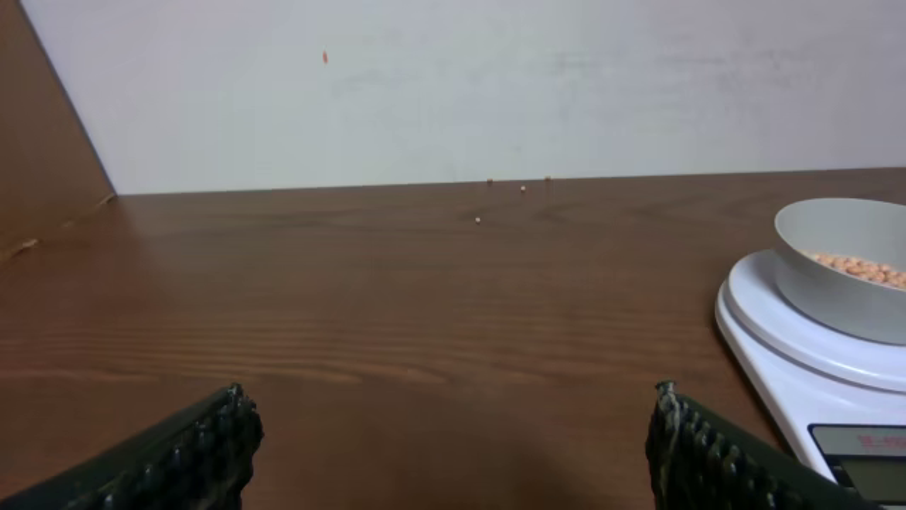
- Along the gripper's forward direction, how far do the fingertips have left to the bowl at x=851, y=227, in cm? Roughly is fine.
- about 24 cm
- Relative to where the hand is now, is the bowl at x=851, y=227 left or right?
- right
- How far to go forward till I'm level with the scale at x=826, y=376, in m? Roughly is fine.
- about 0.14 m
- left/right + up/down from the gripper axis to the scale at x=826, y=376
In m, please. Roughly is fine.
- right: 0.22 m, down: 0.11 m
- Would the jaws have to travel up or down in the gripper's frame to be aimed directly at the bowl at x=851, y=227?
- down
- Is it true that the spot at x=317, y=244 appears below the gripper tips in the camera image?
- no
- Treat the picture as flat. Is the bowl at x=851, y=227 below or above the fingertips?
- above
